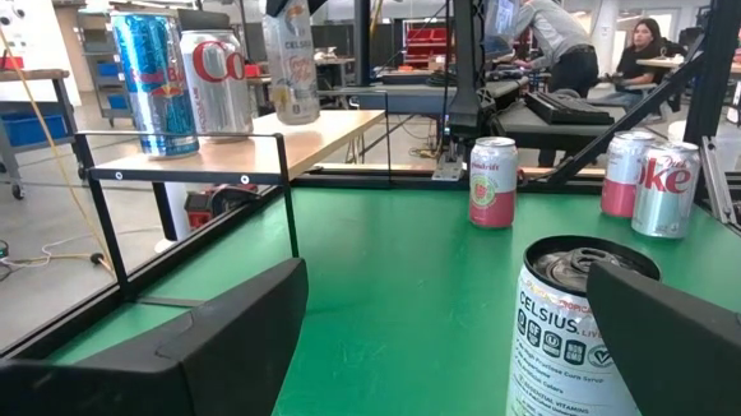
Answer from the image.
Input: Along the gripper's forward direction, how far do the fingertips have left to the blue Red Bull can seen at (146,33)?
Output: Approx. 294 millimeters.
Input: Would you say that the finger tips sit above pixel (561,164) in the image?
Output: No.
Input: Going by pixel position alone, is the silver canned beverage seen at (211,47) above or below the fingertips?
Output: Above.
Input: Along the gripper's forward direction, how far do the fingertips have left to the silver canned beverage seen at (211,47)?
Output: Approx. 374 millimeters.
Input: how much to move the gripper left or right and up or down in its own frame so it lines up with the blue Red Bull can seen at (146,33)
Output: 246 millimeters to the left, 74 millimeters up.
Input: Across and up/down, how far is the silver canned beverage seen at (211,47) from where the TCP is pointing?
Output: 227 millimeters to the left, 64 millimeters up.
